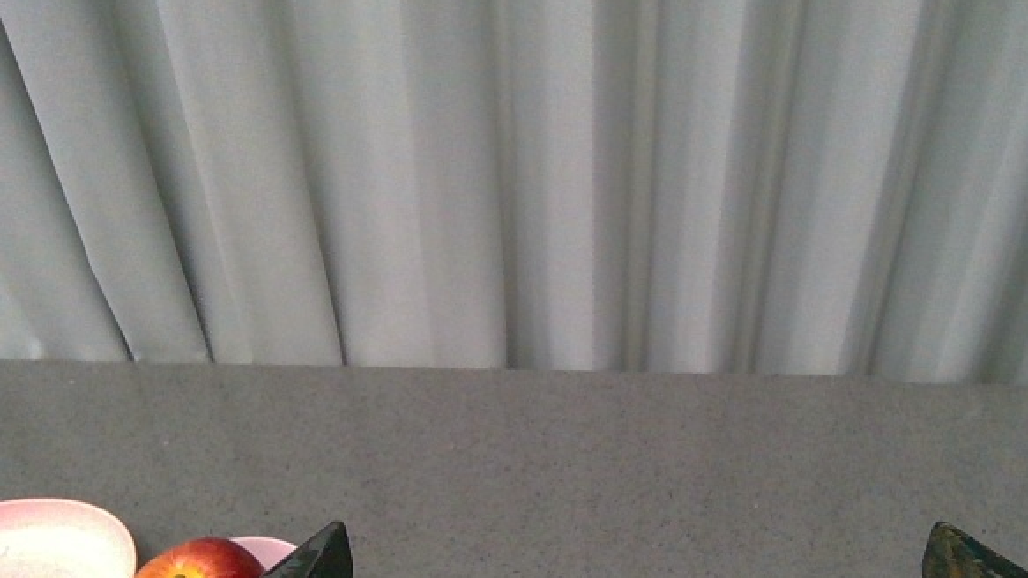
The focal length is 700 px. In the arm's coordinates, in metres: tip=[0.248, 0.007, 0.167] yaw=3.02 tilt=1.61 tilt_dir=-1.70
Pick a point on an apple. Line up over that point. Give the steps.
Apple: at (194, 577)
Going straight down, the gripper lands: below the picture
Gap right in the picture ≈ -0.205 m
Gap up in the picture ≈ 0.196 m
Picture right, in the arm's axes = (cos(yaw), sin(yaw)) = (cos(3.02), sin(3.02)) = (-0.993, 0.121)
Picture up, in the arm's axes = (-sin(yaw), cos(yaw)) = (-0.121, -0.993)
Move = gap right × picture right + gap up × picture up = -0.205 × (-0.993, 0.121) + 0.196 × (-0.121, -0.993) = (0.180, -0.219) m
Goal = tip + move = (0.248, 0.007) + (0.180, -0.219) = (0.428, -0.212) m
Distance to move = √(0.180² + (-0.219)²) = 0.283 m
Lined up already (within 0.02 m)? 0.283 ≥ 0.02, so no
